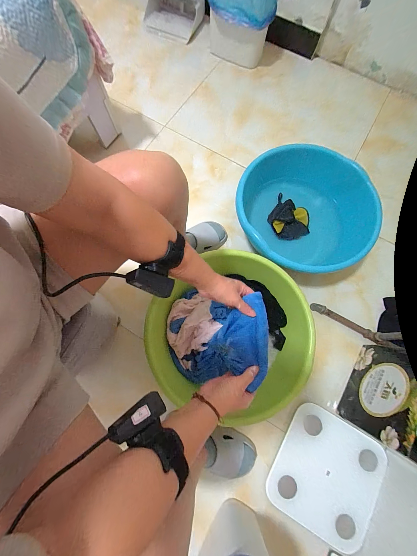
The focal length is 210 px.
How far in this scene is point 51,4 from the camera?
0.503 meters

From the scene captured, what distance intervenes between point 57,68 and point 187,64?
884 mm

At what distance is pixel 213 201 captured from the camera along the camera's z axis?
33.80 inches

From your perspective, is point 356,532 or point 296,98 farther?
point 296,98

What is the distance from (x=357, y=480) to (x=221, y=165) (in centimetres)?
117.2

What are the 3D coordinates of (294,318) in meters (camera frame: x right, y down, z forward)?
(0.257, 0.120, 0.630)

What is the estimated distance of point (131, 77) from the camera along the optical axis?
101.0cm

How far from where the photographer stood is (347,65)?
105.0cm

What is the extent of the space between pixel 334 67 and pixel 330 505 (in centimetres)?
175.5

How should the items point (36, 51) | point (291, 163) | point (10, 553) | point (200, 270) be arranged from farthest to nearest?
point (291, 163)
point (36, 51)
point (200, 270)
point (10, 553)

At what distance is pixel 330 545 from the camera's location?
568 millimetres

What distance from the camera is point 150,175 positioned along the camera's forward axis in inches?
12.49

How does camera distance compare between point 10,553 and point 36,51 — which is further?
point 36,51

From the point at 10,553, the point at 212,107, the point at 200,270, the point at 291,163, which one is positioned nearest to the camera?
the point at 10,553

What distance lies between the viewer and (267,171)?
776 millimetres

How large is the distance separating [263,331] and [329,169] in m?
0.656

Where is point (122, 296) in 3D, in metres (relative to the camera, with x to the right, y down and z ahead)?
(-0.384, 0.082, 0.944)

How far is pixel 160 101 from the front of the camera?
3.314 ft

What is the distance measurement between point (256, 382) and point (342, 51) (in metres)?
1.538

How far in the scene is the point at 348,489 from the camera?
0.603 metres

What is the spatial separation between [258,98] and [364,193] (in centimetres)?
66.6

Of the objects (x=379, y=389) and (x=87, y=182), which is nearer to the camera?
(x=87, y=182)

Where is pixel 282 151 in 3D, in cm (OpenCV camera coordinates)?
(25.6, -43.7, 73.4)
